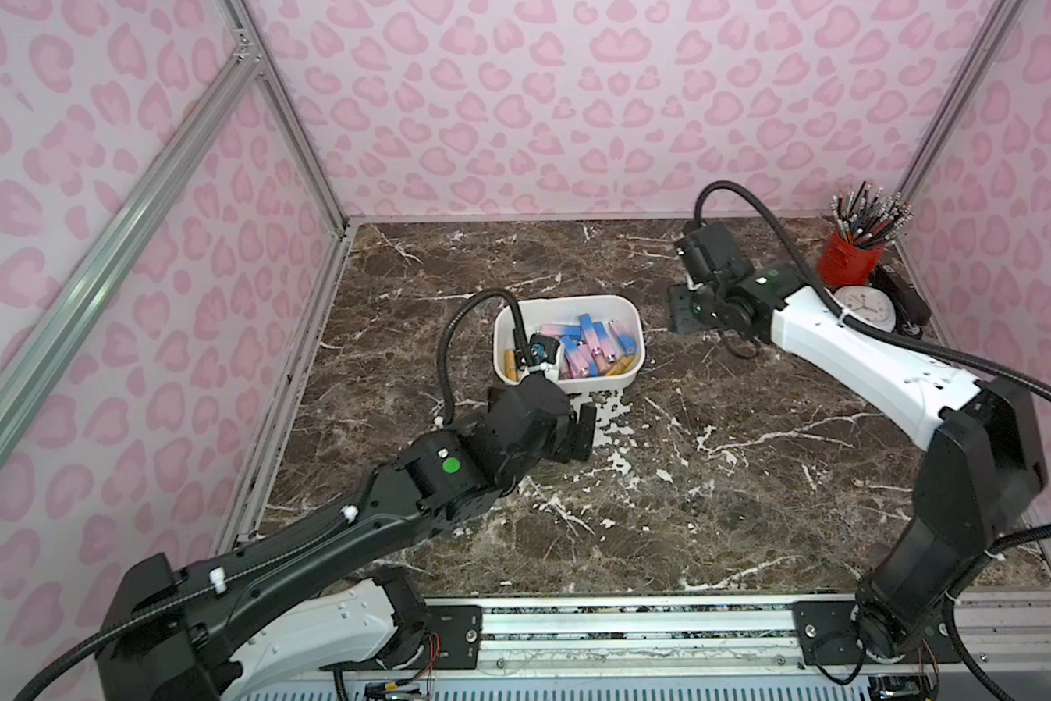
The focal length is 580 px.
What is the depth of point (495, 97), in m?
1.067
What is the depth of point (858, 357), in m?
0.528
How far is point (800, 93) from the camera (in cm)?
106.1
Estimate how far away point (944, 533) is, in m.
0.492
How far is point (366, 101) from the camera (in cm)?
106.1
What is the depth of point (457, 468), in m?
0.542
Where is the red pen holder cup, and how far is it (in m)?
(842, 264), 1.055 m
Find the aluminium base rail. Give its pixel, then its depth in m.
(995, 635), 0.761 m
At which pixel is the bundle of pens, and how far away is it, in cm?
(865, 217), 104.7 cm
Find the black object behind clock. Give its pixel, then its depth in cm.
(910, 307), 103.1 cm
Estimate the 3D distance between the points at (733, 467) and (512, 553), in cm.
35.2
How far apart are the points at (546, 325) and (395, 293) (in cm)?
30.7
